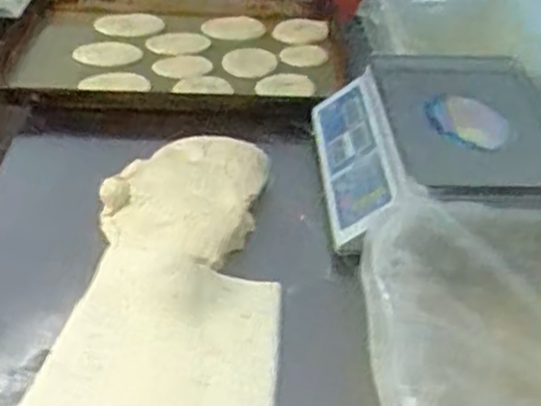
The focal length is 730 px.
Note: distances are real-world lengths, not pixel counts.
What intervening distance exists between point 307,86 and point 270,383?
67.1 centimetres

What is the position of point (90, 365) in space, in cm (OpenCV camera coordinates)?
(-19.0, 17.2, 77.6)

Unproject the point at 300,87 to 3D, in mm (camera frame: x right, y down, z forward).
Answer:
(53, -207, 1304)

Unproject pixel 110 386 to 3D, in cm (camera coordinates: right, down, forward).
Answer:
(-16.5, 18.8, 75.6)

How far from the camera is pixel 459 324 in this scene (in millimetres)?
723

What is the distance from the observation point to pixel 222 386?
2.486 feet

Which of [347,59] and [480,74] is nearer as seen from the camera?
[480,74]

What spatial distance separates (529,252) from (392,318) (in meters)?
0.195

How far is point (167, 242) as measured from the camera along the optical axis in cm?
89.6

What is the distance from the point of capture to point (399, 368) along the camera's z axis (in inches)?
27.00

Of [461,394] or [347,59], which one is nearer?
[461,394]

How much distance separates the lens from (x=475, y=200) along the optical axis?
850 mm

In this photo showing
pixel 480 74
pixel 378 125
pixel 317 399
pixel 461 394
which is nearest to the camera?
pixel 461 394

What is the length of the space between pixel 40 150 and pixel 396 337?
67.5 cm

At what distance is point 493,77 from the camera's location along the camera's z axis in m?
1.109

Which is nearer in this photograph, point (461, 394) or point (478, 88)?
point (461, 394)

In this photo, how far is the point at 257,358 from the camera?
2.571 ft

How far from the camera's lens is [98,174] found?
3.452 ft

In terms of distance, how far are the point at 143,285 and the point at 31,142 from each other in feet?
1.400

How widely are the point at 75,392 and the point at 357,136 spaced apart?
0.517 m

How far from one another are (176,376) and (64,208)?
35.3cm

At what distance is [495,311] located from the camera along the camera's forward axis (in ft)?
2.473

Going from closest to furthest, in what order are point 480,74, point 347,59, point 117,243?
point 117,243, point 480,74, point 347,59
